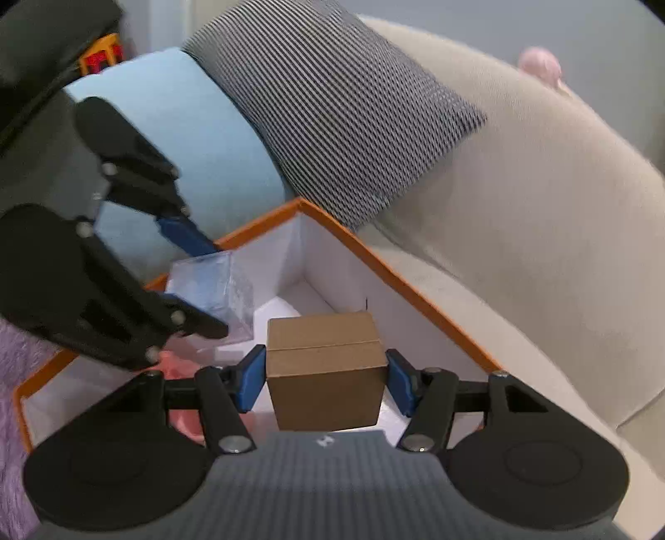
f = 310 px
Relative to the camera, the point at 324,405 sits at a depth of 12.5 cm.
Relative to the camera, the point at 575,383 sits at a depth of 29.7 cm.
Relative to the camera, the point at 540,272 sits at a depth of 29.9 cm.
Relative to the camera, the point at 293,456 sits at a depth of 5.6 cm.
Relative to the camera, the point at 572,239 sits at a depth of 26.3 cm.
